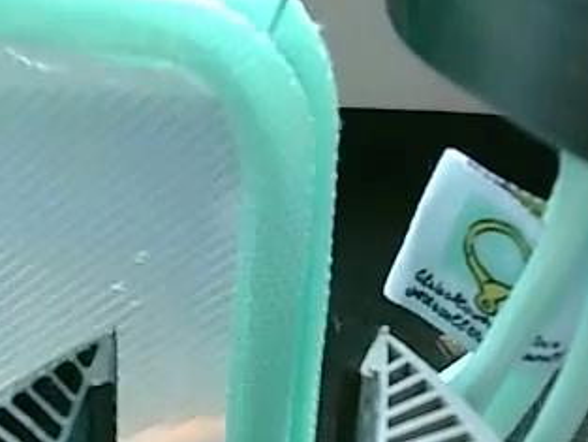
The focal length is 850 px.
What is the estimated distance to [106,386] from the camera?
0.397 ft

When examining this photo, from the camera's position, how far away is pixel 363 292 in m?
0.441

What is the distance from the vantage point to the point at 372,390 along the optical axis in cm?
12.1

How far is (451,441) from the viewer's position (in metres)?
0.108

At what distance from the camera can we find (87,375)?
12.0cm
